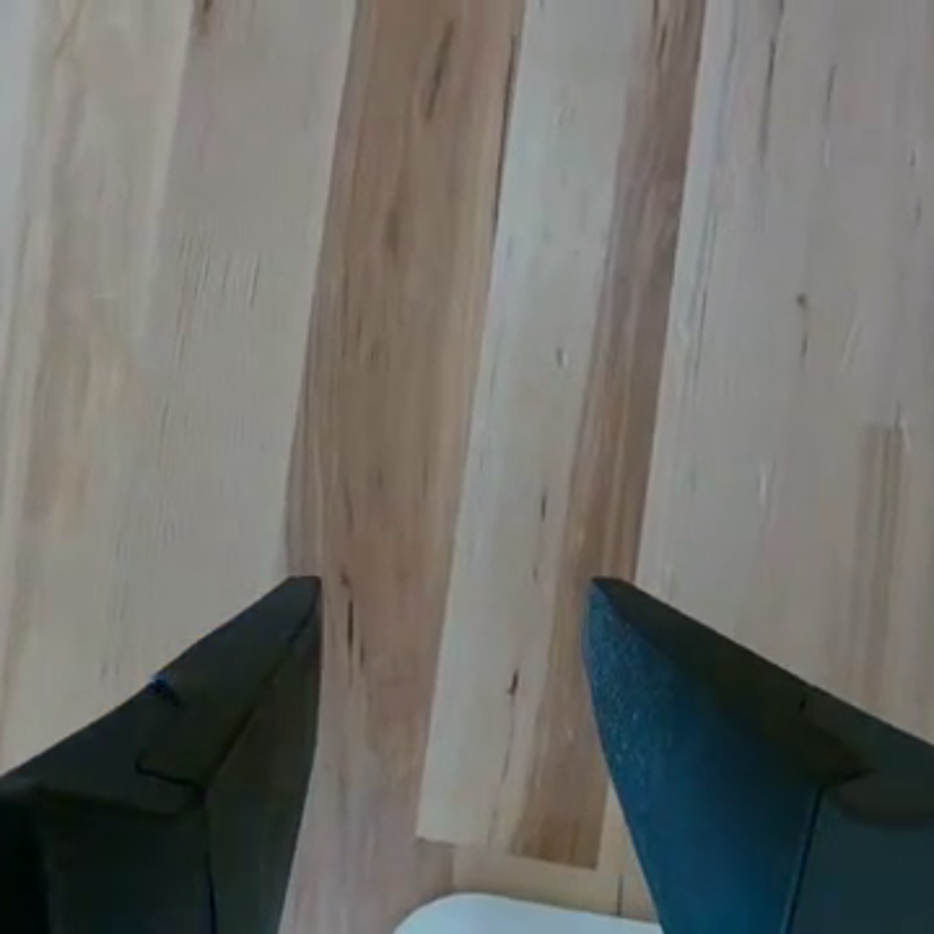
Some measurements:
Report the horizontal and vertical correction that brings the gripper in line with the plank at (883,198).
=> 108 mm to the right, 50 mm up
remaining TCP advance to the plank at (883,198)?
=> 114 mm
